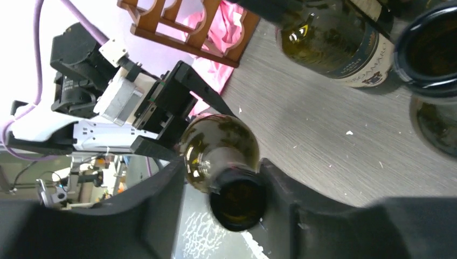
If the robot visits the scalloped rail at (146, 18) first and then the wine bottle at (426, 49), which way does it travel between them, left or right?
right

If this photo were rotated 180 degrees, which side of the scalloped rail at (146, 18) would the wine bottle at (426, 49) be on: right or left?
left

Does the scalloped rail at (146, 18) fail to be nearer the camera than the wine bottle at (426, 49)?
yes

